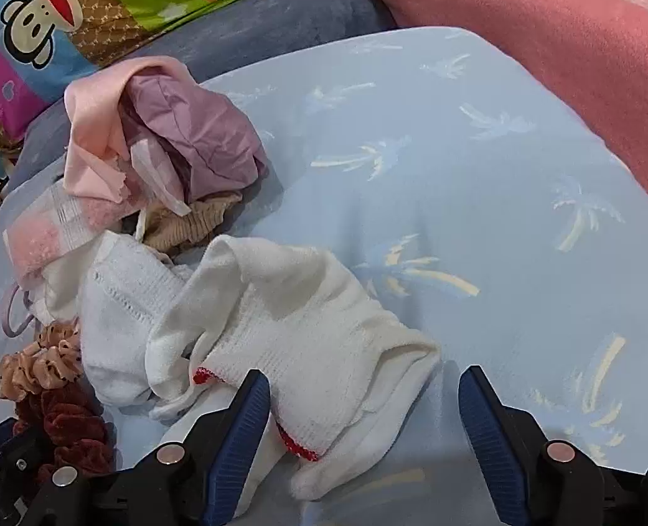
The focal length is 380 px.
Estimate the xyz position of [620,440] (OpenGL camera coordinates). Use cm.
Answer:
(9.9, -6.0, -9.1)

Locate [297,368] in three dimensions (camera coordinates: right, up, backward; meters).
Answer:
(-0.009, -0.035, -0.126)

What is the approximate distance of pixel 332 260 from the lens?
0.14 metres

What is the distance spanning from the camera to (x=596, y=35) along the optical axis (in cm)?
23.4

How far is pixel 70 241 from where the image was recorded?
0.18m

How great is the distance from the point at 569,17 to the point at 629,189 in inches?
8.78

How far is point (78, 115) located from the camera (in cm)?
14.2

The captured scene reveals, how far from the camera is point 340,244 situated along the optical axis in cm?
17.9

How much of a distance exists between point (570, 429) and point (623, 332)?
0.05 meters

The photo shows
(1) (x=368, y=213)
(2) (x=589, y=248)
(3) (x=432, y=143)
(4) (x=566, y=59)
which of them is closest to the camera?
(2) (x=589, y=248)

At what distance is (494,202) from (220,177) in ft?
0.42

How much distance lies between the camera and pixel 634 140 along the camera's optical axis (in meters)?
0.25

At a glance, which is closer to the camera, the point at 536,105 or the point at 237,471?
the point at 237,471

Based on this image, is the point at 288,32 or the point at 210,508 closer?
the point at 210,508

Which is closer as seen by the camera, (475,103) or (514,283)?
(514,283)

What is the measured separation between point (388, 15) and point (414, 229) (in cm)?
56.6

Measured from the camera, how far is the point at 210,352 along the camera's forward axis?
0.13 m

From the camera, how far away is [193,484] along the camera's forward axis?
0.07m

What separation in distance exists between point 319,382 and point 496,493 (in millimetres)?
68

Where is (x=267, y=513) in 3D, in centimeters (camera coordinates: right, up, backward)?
(-2.2, -8.6, -11.2)

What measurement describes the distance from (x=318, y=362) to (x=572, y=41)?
0.36 m

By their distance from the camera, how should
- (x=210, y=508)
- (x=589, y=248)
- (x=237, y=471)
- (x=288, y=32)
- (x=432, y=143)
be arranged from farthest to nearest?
1. (x=288, y=32)
2. (x=432, y=143)
3. (x=589, y=248)
4. (x=237, y=471)
5. (x=210, y=508)

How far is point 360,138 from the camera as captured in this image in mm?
228
